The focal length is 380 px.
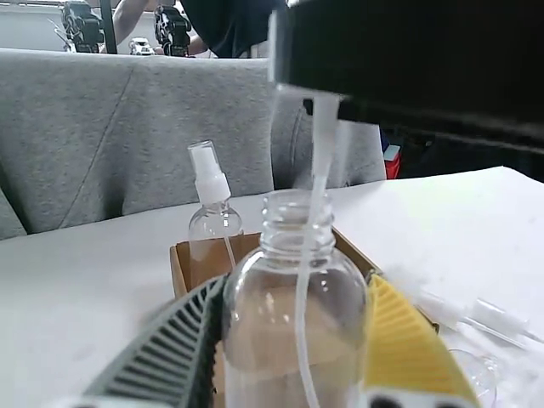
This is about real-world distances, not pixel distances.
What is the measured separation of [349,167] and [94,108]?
0.358 meters

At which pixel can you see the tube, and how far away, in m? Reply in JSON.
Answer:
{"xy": [303, 277], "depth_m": 0.100}

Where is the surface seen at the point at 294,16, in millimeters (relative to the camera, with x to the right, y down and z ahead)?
(4, -32, 64)

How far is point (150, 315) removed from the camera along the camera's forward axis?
326mm

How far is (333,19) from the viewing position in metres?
0.060

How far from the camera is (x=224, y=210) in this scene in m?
0.307

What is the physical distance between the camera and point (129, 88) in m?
0.435

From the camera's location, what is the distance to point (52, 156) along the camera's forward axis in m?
0.446

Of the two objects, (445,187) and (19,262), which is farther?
(445,187)

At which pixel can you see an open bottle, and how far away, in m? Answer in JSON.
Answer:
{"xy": [291, 297], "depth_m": 0.099}

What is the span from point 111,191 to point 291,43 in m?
0.471

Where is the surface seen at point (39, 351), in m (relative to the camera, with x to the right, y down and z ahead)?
(-0.177, 0.109, 0.291)

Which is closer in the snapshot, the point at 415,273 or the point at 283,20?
the point at 283,20

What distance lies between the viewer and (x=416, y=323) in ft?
0.312

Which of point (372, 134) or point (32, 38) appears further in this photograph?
point (32, 38)

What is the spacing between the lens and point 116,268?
0.389 meters

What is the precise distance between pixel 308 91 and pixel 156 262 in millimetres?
363

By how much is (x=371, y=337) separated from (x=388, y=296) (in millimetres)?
16

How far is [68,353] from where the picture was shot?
29.0cm
